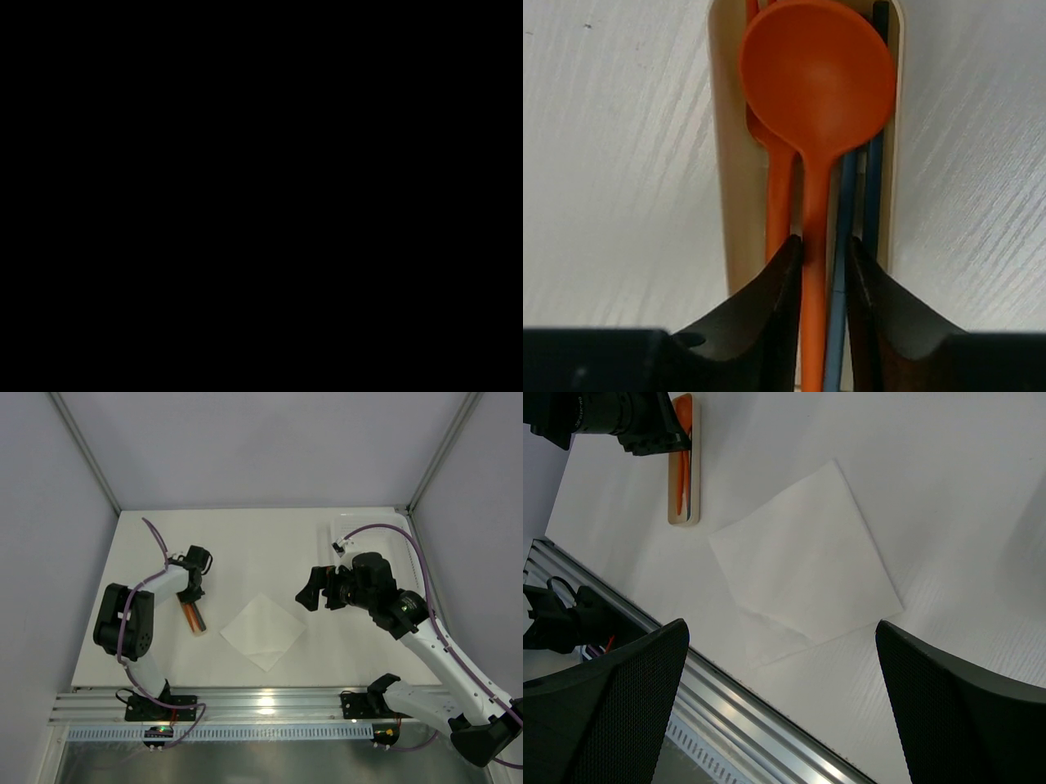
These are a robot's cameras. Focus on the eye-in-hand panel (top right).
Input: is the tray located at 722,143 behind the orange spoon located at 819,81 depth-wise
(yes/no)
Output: yes
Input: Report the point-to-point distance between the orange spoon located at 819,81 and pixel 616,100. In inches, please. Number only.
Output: 3
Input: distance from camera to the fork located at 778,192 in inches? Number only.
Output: 6
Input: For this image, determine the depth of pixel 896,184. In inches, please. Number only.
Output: 6
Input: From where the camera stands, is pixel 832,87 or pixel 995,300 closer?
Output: pixel 832,87
